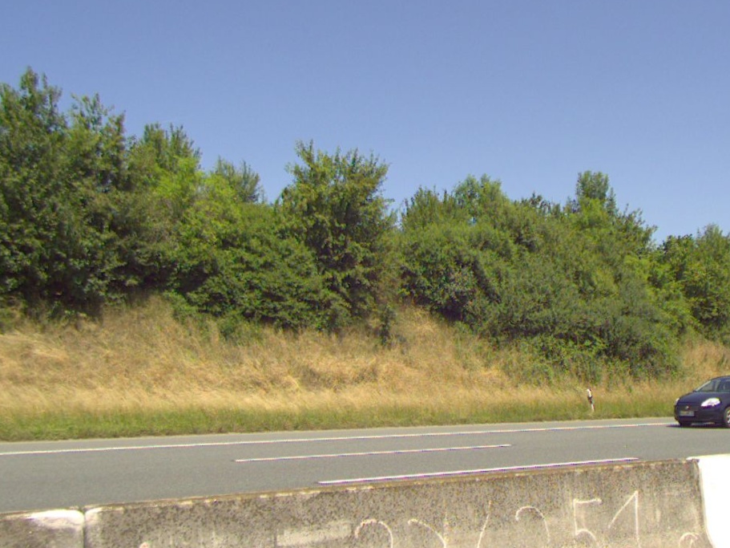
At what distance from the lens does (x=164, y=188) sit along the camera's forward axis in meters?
29.8

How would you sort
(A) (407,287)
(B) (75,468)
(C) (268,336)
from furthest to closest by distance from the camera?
(A) (407,287) > (C) (268,336) > (B) (75,468)

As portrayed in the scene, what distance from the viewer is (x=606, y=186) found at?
50917 millimetres

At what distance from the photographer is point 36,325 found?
25.2 metres

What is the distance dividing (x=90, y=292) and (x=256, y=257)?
5859mm

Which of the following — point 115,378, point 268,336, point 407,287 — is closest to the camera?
point 115,378

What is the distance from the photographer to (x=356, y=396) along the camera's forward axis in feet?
78.2

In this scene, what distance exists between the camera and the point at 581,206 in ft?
159

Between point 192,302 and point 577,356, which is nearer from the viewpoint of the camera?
point 192,302

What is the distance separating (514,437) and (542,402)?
10271 mm

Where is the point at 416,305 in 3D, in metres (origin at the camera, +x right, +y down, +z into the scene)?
(2.25, 1.32, 34.24)

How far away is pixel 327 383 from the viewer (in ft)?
87.9

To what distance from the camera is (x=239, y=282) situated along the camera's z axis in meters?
29.3

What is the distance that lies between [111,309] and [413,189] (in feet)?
89.5

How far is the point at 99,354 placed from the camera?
24630mm

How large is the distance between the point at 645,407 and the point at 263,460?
19.6m

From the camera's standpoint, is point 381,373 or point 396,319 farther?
point 396,319

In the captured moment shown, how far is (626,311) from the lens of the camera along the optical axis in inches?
1336

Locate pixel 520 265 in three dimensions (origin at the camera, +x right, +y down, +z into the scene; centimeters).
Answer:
(699, -35, 3530)

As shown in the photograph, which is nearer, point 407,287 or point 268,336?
point 268,336

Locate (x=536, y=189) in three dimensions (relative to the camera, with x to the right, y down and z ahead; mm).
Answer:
(11610, -5449, 53462)

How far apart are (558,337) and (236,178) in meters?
17.0

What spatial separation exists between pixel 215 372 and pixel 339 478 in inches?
630
